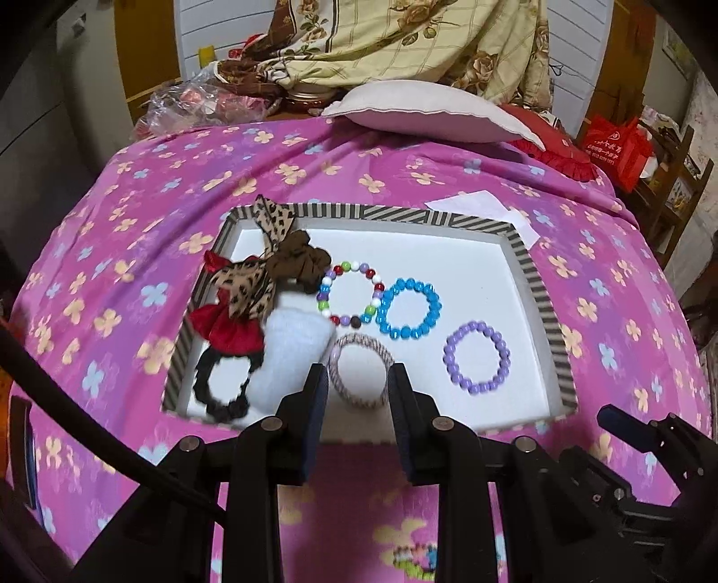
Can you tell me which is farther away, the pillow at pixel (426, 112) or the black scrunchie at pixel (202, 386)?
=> pillow
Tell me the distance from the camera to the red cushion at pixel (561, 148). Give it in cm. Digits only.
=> 47.4
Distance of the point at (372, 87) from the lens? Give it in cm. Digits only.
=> 38.6
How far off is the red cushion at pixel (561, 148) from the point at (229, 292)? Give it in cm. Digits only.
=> 76.8
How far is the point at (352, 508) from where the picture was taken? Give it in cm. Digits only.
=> 15.8
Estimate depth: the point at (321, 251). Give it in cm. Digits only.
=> 25.9
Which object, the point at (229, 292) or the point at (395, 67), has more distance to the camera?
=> point at (395, 67)
